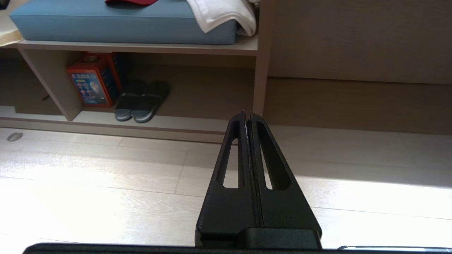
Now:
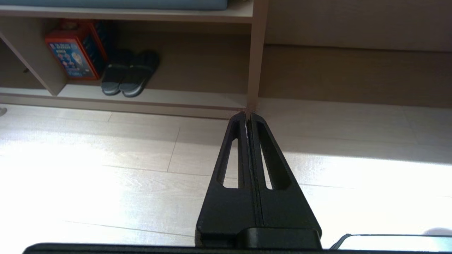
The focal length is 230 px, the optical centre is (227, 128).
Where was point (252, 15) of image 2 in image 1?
[257, 49]
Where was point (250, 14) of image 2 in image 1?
[256, 48]
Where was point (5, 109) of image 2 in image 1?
[20, 134]
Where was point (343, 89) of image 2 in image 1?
[342, 117]
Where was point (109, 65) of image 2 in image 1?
[123, 94]
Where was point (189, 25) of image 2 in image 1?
[196, 59]
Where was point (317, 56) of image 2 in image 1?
[316, 87]
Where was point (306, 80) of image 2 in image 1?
[306, 108]
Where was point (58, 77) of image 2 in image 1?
[75, 104]
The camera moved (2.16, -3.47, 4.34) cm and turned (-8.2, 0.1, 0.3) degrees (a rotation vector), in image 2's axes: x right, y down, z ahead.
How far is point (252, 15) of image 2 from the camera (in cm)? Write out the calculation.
In image 1: (257, 49)
Lens distortion: small
Corrected for the turn = (257, 49) rotated by (8.2, -0.1, -0.3) degrees = (258, 10)
Parallax in x = 258 - 252 = 6 px, too small to triangulate
Depth by eye ~ 58.9 cm
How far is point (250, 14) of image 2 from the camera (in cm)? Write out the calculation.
In image 1: (256, 48)
Lens distortion: small
Corrected for the turn = (256, 48) rotated by (8.2, -0.1, -0.3) degrees = (257, 9)
Parallax in x = 257 - 250 = 7 px, too small to triangulate
Depth by eye ~ 59.6 cm
